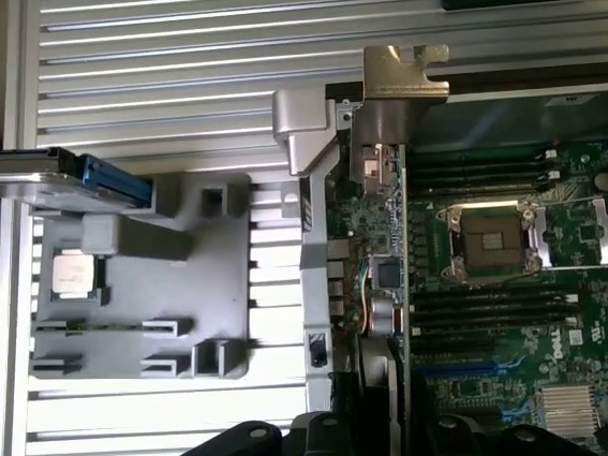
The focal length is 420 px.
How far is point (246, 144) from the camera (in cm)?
44.8
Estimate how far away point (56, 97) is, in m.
0.47
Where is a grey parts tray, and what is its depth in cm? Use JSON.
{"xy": [165, 317], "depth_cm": 42.1}
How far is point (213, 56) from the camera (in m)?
0.46
